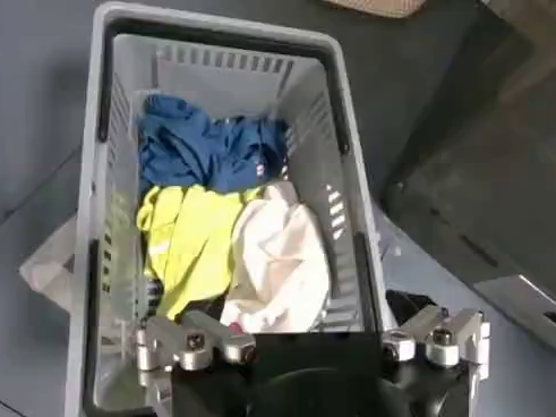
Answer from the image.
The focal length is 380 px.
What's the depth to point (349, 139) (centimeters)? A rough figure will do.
42 cm
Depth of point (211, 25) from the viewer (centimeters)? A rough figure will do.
44 cm
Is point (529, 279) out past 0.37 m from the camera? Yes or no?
yes
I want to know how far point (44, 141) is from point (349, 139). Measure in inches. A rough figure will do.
18 in
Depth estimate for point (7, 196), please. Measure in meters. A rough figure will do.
0.53 m
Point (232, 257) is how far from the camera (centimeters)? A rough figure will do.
50 cm
